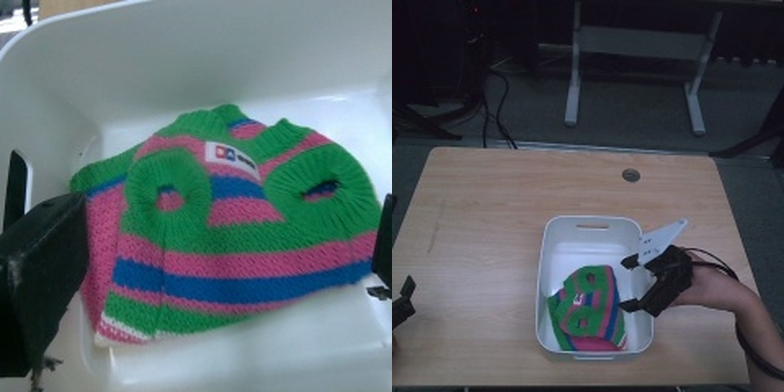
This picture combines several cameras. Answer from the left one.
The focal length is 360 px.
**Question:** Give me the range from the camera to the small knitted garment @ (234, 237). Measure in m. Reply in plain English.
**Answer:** Maybe 0.195m.

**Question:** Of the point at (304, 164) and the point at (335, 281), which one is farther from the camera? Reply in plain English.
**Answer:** I'd go with the point at (304, 164).

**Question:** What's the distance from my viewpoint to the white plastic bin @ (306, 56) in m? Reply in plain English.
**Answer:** Maybe 0.236m.

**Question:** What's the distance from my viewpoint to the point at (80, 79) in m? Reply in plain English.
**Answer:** Approximately 0.225m.

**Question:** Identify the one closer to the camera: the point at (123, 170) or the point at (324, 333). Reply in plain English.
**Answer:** The point at (324, 333), I think.

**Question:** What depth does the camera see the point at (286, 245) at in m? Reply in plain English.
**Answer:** Looks like 0.190m.

